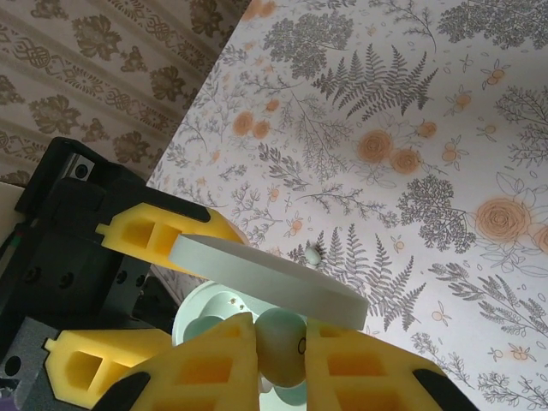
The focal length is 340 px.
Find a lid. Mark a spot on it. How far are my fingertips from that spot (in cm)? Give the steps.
Where the fingertips would meet: pixel (280, 332), depth ≈ 9.3 cm
Lid: pixel (252, 271), depth ≈ 8.0 cm
Ahead = object depth - fingertip depth = 8.0 - 9.3 = -1.3 cm
Right of the fingertips ≈ -0.7 cm
Down from the fingertips ≈ -2.0 cm
Straight-line distance = √(ahead² + right² + down²) = √((-1.3)² + (-0.7)² + (-2.0)²) = 2.5 cm
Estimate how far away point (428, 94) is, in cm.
36.2
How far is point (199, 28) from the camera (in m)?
0.619
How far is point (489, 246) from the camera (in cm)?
29.7
